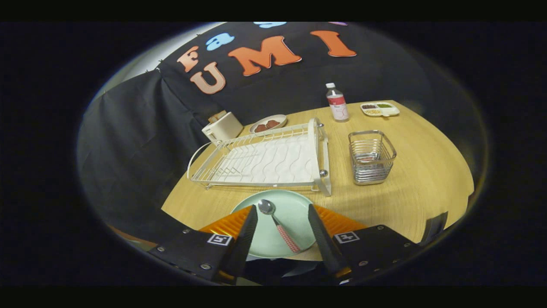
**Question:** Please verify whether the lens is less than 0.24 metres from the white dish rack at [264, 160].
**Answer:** no

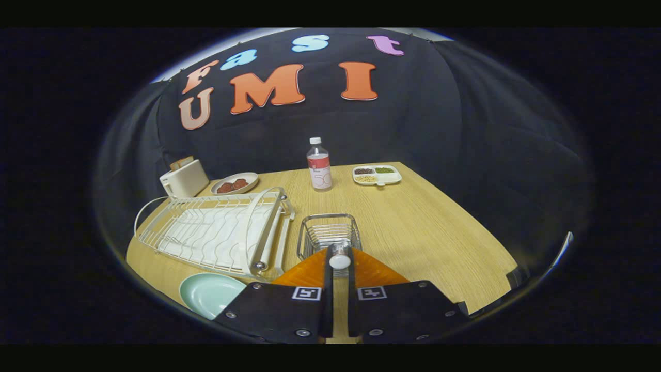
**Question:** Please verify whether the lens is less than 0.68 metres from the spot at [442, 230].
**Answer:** yes

